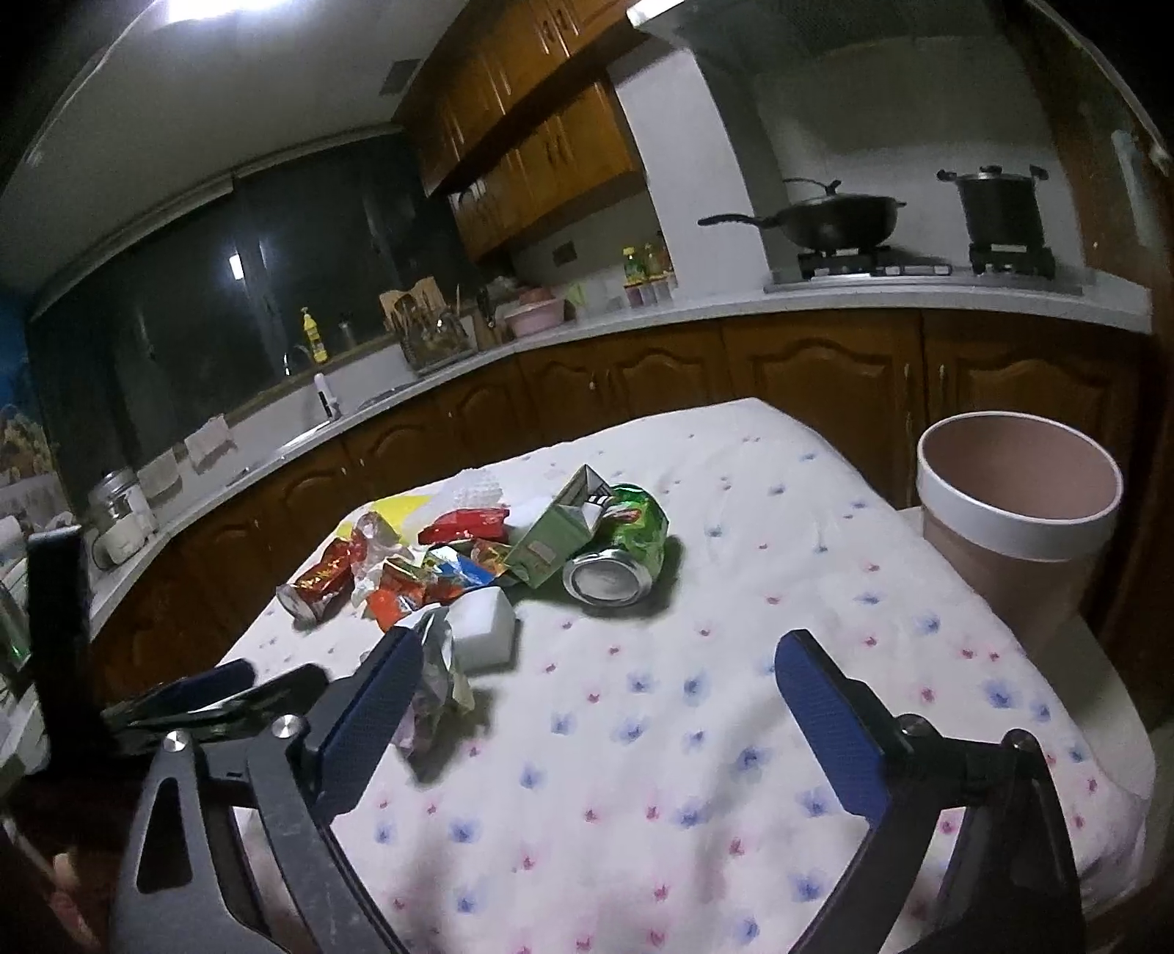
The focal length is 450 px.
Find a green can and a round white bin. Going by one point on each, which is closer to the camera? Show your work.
Green can: at (621, 561), depth ≈ 26.7 cm
Round white bin: at (984, 465), depth ≈ 32.3 cm
Depths: 26.7 < 32.3
Closer: green can
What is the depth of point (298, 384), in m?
1.57
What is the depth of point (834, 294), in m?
0.68
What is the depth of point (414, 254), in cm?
188.5
